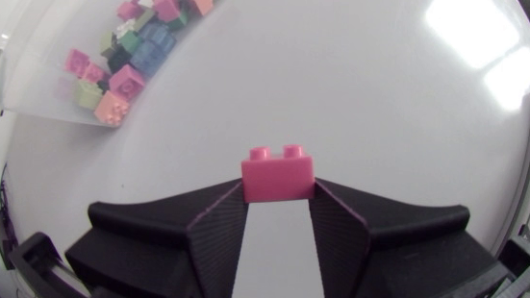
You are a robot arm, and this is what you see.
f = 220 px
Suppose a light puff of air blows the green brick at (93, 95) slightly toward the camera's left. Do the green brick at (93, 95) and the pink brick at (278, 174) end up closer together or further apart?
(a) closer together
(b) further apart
b
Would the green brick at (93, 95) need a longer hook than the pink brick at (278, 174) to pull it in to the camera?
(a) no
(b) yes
b
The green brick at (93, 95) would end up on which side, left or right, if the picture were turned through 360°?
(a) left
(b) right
a
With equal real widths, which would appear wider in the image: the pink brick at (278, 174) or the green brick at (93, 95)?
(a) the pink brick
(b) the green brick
a
